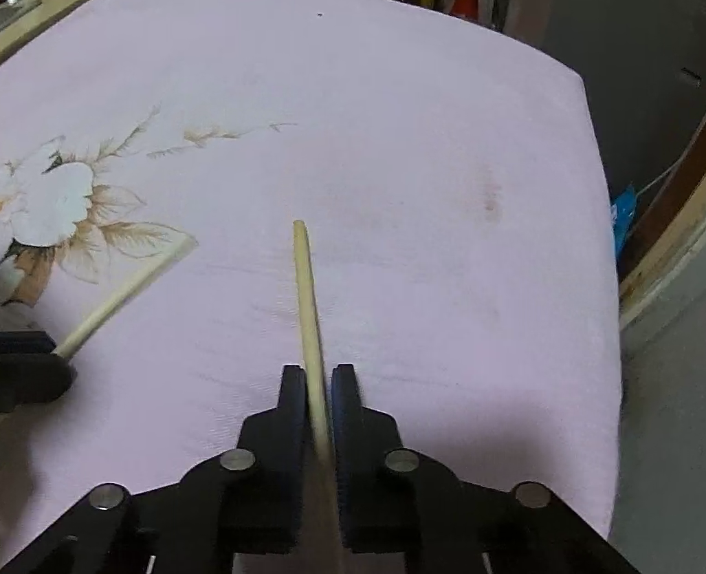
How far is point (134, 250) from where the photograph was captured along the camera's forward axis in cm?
14.8

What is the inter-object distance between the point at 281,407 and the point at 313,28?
248mm

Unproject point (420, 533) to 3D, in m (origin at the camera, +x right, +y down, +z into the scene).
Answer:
(0.012, 0.042, 0.063)

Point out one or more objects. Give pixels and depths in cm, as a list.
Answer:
- cloth [419, 142]: 18.9 cm

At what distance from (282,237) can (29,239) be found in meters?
0.116

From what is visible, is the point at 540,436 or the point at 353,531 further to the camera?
the point at 540,436

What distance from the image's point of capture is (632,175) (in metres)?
0.926

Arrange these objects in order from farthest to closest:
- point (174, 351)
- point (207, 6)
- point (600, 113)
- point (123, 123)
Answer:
point (600, 113), point (207, 6), point (123, 123), point (174, 351)

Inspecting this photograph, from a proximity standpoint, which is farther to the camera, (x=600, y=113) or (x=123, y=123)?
(x=600, y=113)

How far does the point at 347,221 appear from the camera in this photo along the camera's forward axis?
16.0 cm

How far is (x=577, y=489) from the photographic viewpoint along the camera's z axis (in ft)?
0.354

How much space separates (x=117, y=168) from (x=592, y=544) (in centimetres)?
21.7

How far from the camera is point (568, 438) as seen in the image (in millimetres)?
117

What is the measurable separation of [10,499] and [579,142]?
12.23 inches

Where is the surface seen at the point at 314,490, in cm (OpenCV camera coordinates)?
(-1.0, 5.6, 10.7)

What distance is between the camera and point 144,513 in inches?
2.57

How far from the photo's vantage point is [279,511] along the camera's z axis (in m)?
0.071

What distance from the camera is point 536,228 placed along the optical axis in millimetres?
165
